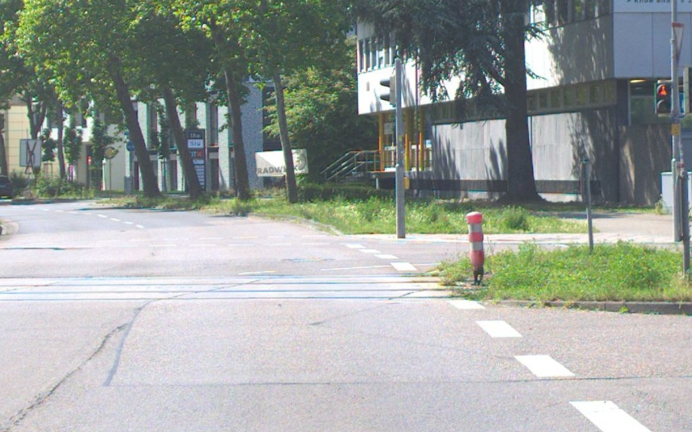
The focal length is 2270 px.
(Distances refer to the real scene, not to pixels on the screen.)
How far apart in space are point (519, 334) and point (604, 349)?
1.43 meters

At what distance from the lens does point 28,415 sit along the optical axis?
13.1 metres

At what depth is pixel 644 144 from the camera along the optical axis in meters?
67.6

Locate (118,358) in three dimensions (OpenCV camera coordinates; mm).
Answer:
(-1677, 1042, 16758)

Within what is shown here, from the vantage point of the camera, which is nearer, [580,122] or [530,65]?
[530,65]

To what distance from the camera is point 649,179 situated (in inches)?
2643

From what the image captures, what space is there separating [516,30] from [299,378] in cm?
5084

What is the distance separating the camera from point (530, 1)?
216 feet

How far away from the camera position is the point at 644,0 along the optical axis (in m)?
66.3

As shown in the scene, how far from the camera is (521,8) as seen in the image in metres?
66.3

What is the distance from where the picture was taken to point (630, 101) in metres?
68.7

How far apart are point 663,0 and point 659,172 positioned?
197 inches

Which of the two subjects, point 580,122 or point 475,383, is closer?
point 475,383

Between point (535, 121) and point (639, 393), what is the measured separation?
54886 millimetres

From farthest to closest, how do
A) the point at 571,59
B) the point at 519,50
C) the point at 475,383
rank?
the point at 571,59
the point at 519,50
the point at 475,383

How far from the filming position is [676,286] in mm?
20802

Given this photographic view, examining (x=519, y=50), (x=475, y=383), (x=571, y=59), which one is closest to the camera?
(x=475, y=383)

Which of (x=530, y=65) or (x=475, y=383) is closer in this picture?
(x=475, y=383)

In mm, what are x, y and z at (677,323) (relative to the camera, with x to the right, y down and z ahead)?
(2790, 893, 19111)

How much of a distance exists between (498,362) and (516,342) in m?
1.46

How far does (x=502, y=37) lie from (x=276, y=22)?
6.81 meters

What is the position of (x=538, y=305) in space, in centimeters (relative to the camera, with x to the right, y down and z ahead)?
(179, 83, 2105)

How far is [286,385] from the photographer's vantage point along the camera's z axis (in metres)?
14.8
